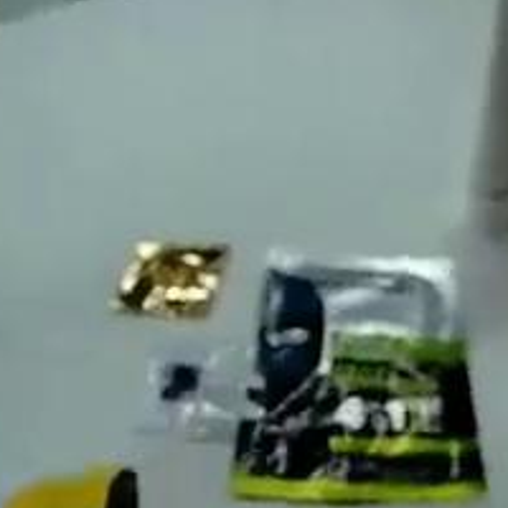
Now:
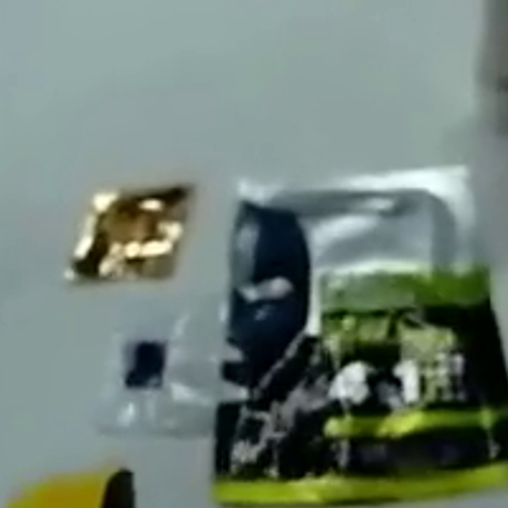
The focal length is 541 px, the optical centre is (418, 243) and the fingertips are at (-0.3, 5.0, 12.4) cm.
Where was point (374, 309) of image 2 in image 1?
[373, 360]
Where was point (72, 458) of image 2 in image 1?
[106, 451]
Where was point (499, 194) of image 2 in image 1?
[479, 283]
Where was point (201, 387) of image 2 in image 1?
[228, 405]
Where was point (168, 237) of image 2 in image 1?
[206, 286]
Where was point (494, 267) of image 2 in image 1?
[471, 338]
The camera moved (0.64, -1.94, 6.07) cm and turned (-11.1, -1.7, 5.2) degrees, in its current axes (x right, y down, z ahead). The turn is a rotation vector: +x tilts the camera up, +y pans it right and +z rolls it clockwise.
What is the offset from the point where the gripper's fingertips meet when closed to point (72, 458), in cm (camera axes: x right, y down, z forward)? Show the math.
Match in image 1: (106, 451)
Lens distortion: large, but it has little effect on this depth
With the camera's turn undone = (106, 451) rotated by (11.1, 1.7, -5.2) degrees = (158, 360)
Shift in y = 360 - 458 = -98 px
Pixels from centre = 360 - 243 = 117 px
Depth = (focal length * move down - pixels from centre * move ahead) / shift = (541 * (-1.94) - 117 * 6.07) / (-98) = (-1049.54 - 710.19) / (-98) = -1759.73 / (-98) = 18.0 cm
Right of the camera: about -14.6 cm
Down from the camera: about 9.0 cm
Offset = (right, down, depth) - fingertips = (-14.6, 9.0, 18.0) - (-0.3, 5.0, 12.4) = (-14.3, 4.0, 5.6) cm
Between the fingers? no
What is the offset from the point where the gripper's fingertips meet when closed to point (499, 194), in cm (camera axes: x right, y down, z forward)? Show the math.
Match in image 1: (479, 283)
Lens distortion: small
With the camera's turn undone = (479, 283) rotated by (11.1, 1.7, -5.2) degrees = (494, 171)
Shift in y = 171 - 194 = -23 px
Pixels from centre = 171 - 243 = -72 px
Depth = (focal length * move down - pixels from centre * move ahead) / shift = (541 * (-1.94) - (-72) * 6.07) / (-23) = (-1049.54 - (-437.04)) / (-23) = -612.5 / (-23) = 26.6 cm
Right of the camera = (x - centre x) * depth / focal length = (499 - 418) * 26.6 / 541 = 4.0 cm
Down from the camera = (y - centre y) * depth / focal length = (194 - 243) * 26.6 / 541 = -2.4 cm
Offset = (right, down, depth) - fingertips = (4.0, -2.4, 26.6) - (-0.3, 5.0, 12.4) = (4.3, -7.4, 14.2) cm
Between the fingers? no
